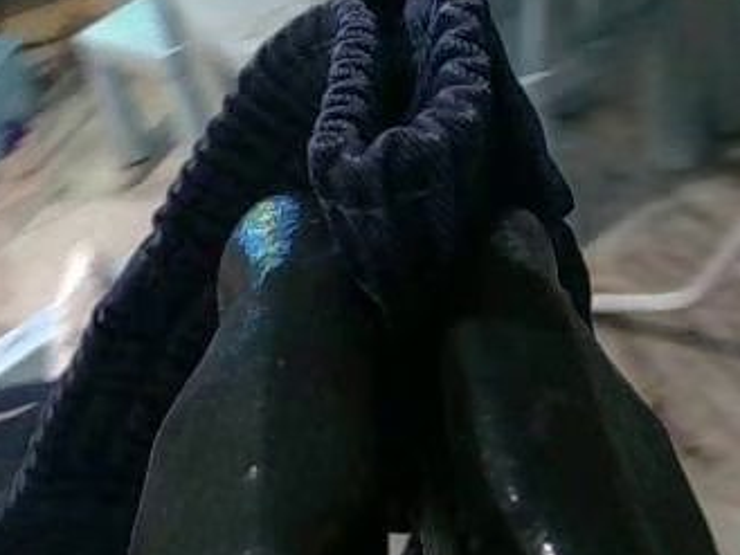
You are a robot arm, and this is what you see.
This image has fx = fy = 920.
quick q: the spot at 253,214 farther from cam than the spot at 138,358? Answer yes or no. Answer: no
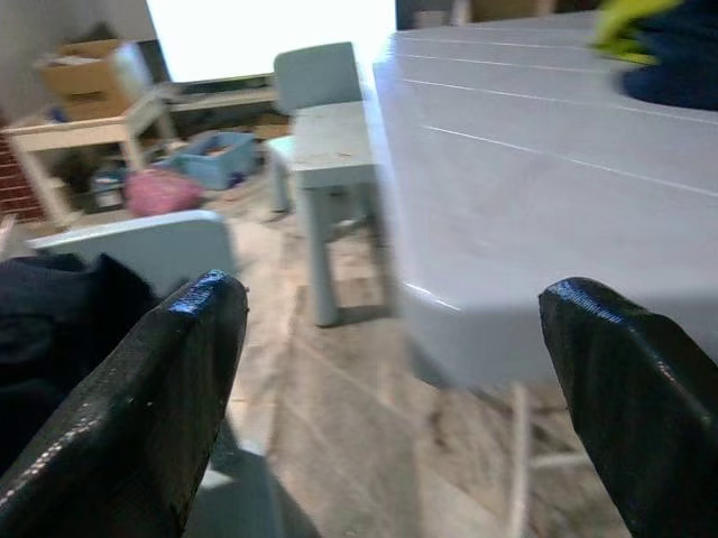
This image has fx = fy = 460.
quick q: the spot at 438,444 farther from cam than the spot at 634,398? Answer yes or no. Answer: yes
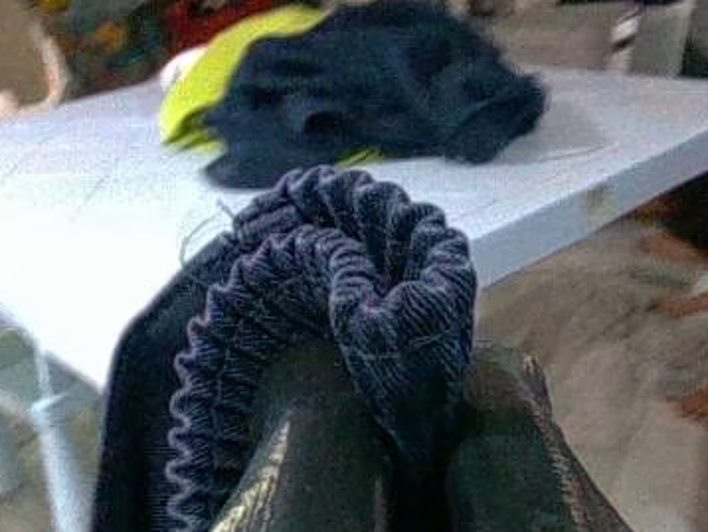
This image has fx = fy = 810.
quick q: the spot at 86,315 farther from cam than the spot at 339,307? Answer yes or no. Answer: yes
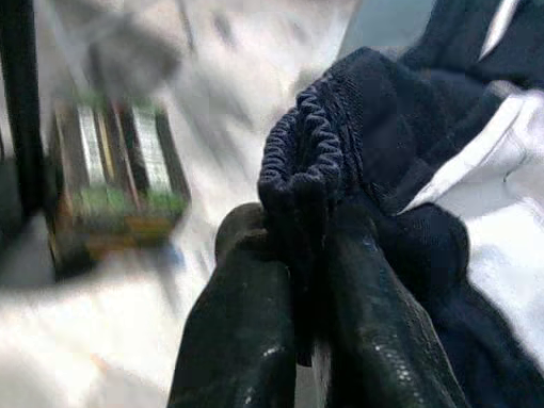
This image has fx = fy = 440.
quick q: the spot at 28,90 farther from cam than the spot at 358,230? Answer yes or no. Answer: yes
